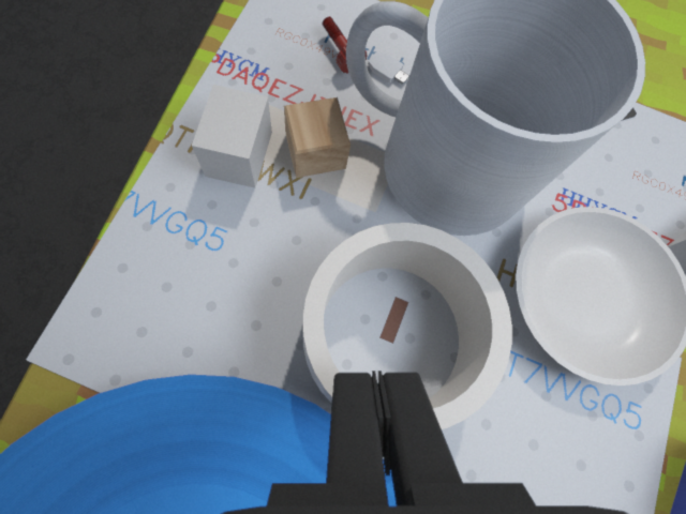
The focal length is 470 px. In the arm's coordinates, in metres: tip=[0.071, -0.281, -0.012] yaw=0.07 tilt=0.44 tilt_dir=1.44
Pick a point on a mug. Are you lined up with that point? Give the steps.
Mug: at (510, 81)
Spot straight below the gripper: (354, 396)
Offset right in the picture: about 0.087 m
Offset up in the picture: about 0.169 m
Picture right, in the arm's axes = (cos(yaw), sin(yaw)) = (cos(0.07), sin(0.07)) = (0.998, 0.070)
Picture up, in the arm's axes = (-sin(yaw), cos(yaw)) = (-0.070, 0.998)
Move = offset right * picture right + offset up * picture up = 0.087 * (0.998, 0.070) + 0.169 * (-0.070, 0.998) = (0.075, 0.175) m
Target = tip + move = (0.071, -0.281) + (0.075, 0.175) = (0.146, -0.106) m
Distance to move = sqrt(0.075^2 + 0.175^2) = 0.190 m
Lined up (within 0.02 m)? 0.190 >= 0.02, so no
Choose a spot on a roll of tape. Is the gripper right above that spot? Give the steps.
Roll of tape: at (457, 287)
Spot straight below the gripper: (354, 396)
Offset right in the picture: about 0.051 m
Offset up in the picture: about 0.053 m
Picture right, in the arm's axes = (cos(yaw), sin(yaw)) = (cos(0.07), sin(0.07)) = (0.998, 0.070)
Picture up, in the arm's axes = (-sin(yaw), cos(yaw)) = (-0.070, 0.998)
Move = offset right * picture right + offset up * picture up = 0.051 * (0.998, 0.070) + 0.053 * (-0.070, 0.998) = (0.047, 0.056) m
Target = tip + move = (0.071, -0.281) + (0.047, 0.056) = (0.118, -0.225) m
Distance to move = sqrt(0.047^2 + 0.056^2) = 0.073 m
Lined up (within 0.02 m)? 0.073 >= 0.02, so no
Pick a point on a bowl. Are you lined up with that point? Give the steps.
Bowl: at (602, 296)
Spot straight below the gripper: (354, 396)
Offset right in the picture: about 0.142 m
Offset up in the picture: about 0.054 m
Picture right, in the arm's axes = (cos(yaw), sin(yaw)) = (cos(0.07), sin(0.07)) = (0.998, 0.070)
Picture up, in the arm's axes = (-sin(yaw), cos(yaw)) = (-0.070, 0.998)
Move = offset right * picture right + offset up * picture up = 0.142 * (0.998, 0.070) + 0.054 * (-0.070, 0.998) = (0.138, 0.064) m
Target = tip + move = (0.071, -0.281) + (0.138, 0.064) = (0.209, -0.217) m
Distance to move = sqrt(0.138^2 + 0.064^2) = 0.152 m
Lined up (within 0.02 m)? 0.152 >= 0.02, so no
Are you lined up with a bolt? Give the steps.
Bolt: at (338, 42)
Spot straight below the gripper: (354, 396)
Offset right in the picture: about -0.008 m
Offset up in the picture: about 0.212 m
Picture right, in the arm's axes = (cos(yaw), sin(yaw)) = (cos(0.07), sin(0.07)) = (0.998, 0.070)
Picture up, in the arm's axes = (-sin(yaw), cos(yaw)) = (-0.070, 0.998)
Move = offset right * picture right + offset up * picture up = -0.008 * (0.998, 0.070) + 0.212 * (-0.070, 0.998) = (-0.023, 0.211) m
Target = tip + move = (0.071, -0.281) + (-0.023, 0.211) = (0.048, -0.070) m
Distance to move = sqrt((-0.023)^2 + 0.211^2) = 0.212 m
Lined up (within 0.02 m)? 0.212 >= 0.02, so no
